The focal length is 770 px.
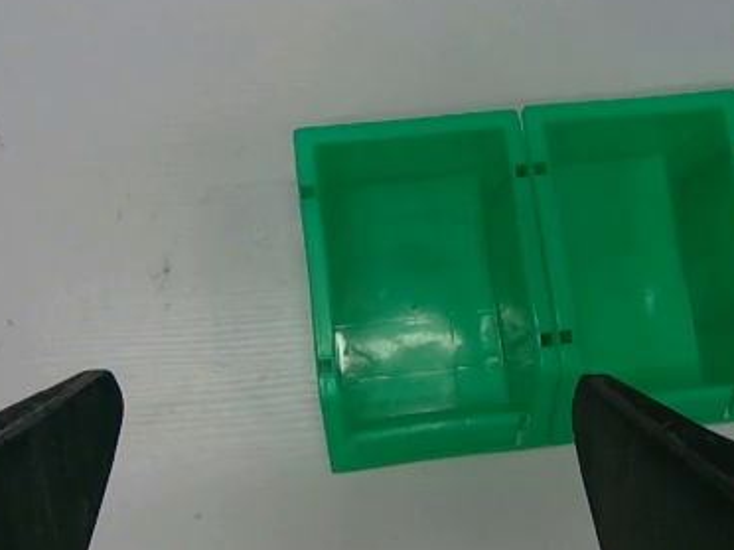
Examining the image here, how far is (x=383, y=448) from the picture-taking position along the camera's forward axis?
41.2 centimetres

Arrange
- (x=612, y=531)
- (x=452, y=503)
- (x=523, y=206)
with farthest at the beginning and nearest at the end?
(x=452, y=503), (x=523, y=206), (x=612, y=531)

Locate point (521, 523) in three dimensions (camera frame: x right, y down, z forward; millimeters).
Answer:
(91, 146, 445)

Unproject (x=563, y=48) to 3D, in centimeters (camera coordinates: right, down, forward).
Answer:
(12.7, -14.7, 50.2)

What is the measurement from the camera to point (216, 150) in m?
0.48

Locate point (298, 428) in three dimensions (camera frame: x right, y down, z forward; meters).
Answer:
(-0.040, 0.090, 0.450)

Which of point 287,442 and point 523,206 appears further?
point 287,442

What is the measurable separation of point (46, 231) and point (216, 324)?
0.12 meters

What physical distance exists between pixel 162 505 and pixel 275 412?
8.3 centimetres

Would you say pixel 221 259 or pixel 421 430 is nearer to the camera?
pixel 421 430

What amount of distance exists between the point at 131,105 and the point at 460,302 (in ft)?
0.78

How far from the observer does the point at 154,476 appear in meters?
0.44

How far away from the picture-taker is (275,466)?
1.462 feet

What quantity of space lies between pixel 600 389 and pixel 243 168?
37.3cm

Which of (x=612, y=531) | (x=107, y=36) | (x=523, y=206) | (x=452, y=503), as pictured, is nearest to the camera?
(x=612, y=531)

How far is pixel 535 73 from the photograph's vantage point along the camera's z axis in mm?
498

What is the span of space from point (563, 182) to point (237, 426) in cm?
24.8

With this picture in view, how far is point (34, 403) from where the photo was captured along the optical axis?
0.12 meters

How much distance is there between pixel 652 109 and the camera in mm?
412

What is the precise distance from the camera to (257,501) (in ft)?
1.45

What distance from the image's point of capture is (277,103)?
48.7 cm

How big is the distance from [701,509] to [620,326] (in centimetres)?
39.0

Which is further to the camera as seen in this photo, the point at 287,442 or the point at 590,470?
the point at 287,442
